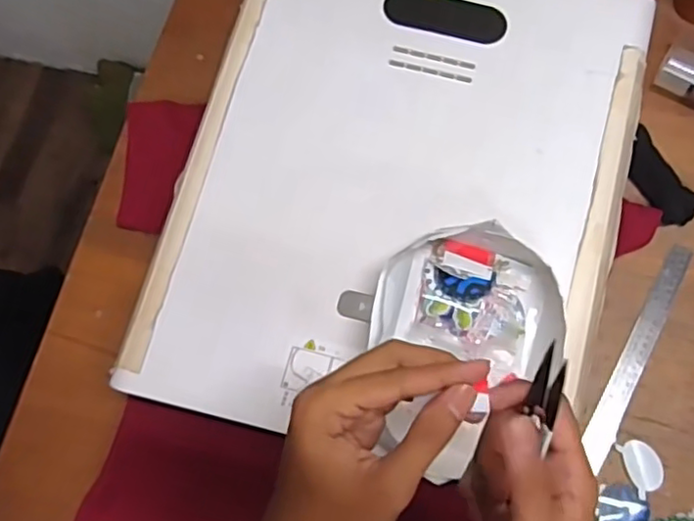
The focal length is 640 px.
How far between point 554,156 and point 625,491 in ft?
1.22

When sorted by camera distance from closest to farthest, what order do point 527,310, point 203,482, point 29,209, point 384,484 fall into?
point 384,484 → point 527,310 → point 203,482 → point 29,209

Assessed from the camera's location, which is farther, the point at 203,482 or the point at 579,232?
the point at 203,482

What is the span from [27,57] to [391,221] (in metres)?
1.66

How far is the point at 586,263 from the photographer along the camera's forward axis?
1.833ft

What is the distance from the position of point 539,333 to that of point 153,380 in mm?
339

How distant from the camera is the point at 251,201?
23.97 inches

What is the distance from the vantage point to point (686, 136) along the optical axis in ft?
2.52

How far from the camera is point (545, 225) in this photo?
574 millimetres

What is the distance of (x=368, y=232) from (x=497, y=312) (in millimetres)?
138

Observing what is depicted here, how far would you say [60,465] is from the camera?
73.8 cm

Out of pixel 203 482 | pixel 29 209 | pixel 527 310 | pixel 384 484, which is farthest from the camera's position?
pixel 29 209

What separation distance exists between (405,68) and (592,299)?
284mm

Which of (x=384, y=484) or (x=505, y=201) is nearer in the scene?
(x=384, y=484)

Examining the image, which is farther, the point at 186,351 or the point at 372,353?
the point at 186,351

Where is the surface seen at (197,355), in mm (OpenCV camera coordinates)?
(-129, 83, 577)

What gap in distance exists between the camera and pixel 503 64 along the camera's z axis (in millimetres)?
614

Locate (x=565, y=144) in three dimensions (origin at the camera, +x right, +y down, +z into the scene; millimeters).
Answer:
(207, -109, 588)

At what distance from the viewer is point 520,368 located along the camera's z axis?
53.8 centimetres

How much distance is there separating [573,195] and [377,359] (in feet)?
1.05

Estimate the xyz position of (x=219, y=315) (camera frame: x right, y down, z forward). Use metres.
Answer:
(-0.111, 0.050, 0.584)

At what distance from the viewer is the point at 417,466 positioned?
1.053 ft

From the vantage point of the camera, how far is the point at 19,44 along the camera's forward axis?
6.176 feet
